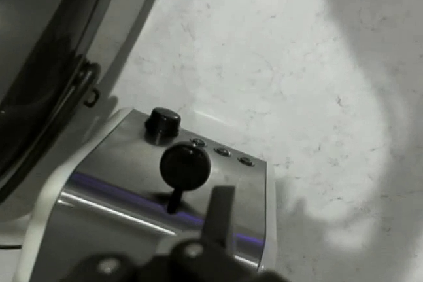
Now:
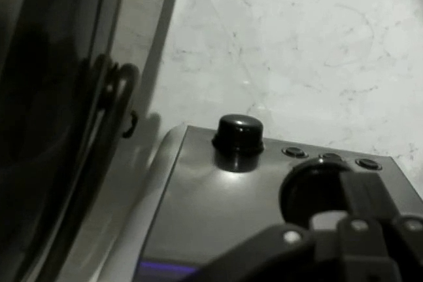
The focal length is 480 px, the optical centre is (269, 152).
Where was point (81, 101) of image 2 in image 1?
[61, 79]
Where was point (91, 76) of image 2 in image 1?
[73, 64]
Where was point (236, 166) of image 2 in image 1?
[157, 142]
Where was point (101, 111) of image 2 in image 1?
[73, 87]
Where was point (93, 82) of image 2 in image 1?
[73, 67]
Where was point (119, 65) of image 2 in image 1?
[90, 62]
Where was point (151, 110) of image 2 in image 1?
[112, 93]
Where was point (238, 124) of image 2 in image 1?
[164, 115]
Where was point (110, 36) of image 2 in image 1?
[85, 48]
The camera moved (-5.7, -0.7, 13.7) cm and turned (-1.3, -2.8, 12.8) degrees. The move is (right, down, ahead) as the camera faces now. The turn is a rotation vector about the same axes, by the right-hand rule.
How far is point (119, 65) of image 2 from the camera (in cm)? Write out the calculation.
Same point in image 1: (90, 62)
Lens distortion: small
Corrected for the turn = (90, 62) rotated by (1.3, 2.8, -12.8) degrees = (99, 91)
Disparity in y = 91 - 65 = 26 px
Pixels from centre = 91 - 152 = -61 px
Depth = (focal length · move down - pixels from centre · move ahead) / disparity = (480 · (-0.7) - (-61) · 13.7) / 26 = (-336 - (-835.7)) / 26 = 499.7 / 26 = 19.2 cm
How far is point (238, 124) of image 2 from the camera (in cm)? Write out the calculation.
Same point in image 1: (164, 115)
Lens distortion: small
Corrected for the turn = (164, 115) rotated by (1.3, 2.8, -12.8) degrees = (181, 126)
Disparity in x = 181 - 238 = -57 px
Pixels from centre = 181 - 269 = -88 px
Depth = (focal length · move right - pixels from centre · move ahead) / disparity = (480 · (-5.7) - (-88) · 13.7) / (-57) = (-2736 - (-1205.6)) / (-57) = -1530.4 / (-57) = 26.8 cm
